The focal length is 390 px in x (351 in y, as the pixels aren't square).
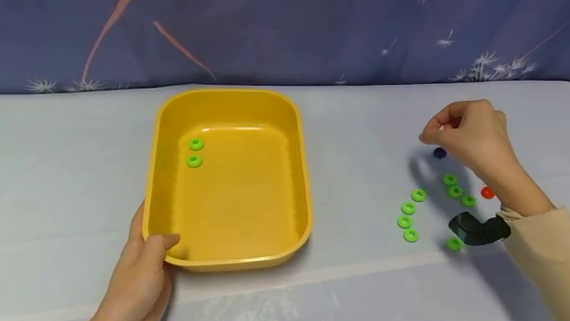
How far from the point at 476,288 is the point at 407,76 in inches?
13.93

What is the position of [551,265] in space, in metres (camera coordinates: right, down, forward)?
(0.222, 0.096, 0.303)

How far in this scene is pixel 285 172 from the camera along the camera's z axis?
1.615 ft

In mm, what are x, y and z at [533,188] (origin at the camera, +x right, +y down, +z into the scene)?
(223, 27, 334)

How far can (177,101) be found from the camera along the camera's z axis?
1.527 feet

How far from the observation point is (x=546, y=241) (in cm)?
30.6

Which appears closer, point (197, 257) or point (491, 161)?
point (491, 161)

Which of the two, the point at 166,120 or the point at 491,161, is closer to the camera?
the point at 491,161

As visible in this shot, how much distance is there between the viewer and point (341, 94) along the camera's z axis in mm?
748

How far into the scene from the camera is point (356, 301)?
401 mm

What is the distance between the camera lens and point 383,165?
55.7cm

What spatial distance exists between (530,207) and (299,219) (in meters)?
0.237

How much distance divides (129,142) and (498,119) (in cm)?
41.9

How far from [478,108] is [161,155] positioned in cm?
33.9

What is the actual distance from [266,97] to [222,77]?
12.8 centimetres

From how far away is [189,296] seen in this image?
0.401m

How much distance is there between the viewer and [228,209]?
0.461 m

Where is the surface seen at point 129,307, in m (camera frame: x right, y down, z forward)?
(-0.125, 0.132, 0.319)

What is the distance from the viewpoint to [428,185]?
492 mm

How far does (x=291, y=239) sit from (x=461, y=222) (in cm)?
18.3
